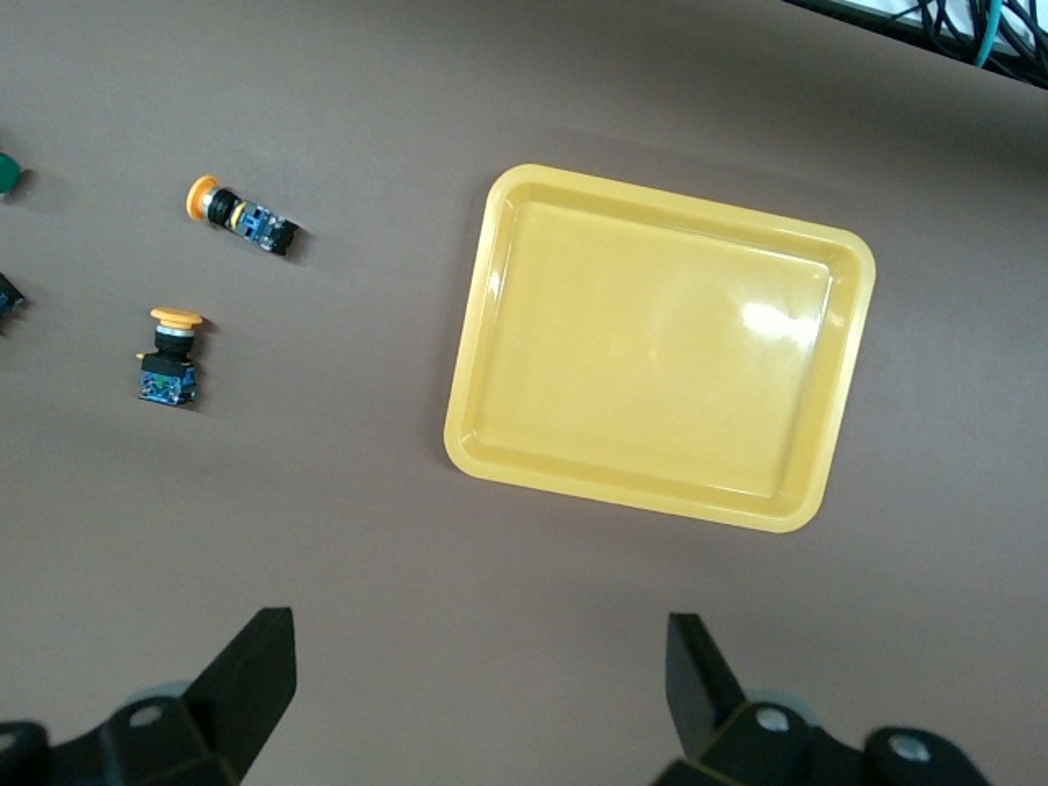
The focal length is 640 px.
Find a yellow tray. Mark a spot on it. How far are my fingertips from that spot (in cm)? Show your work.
Where the fingertips would meet: at (486, 626), depth: about 16.4 cm
Yellow tray: at (660, 344), depth: about 55.8 cm
Ahead = object depth - fingertip depth = 55.8 - 16.4 = 39.4 cm
Right of the fingertips: about 12.7 cm
Down from the fingertips: about -10.4 cm
Straight-line distance = sqrt(ahead^2 + right^2 + down^2) = sqrt(39.4^2 + 12.7^2 + (-10.4)^2) = 42.7 cm
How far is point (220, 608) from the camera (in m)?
0.574
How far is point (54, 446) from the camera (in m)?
0.557
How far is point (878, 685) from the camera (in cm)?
59.3
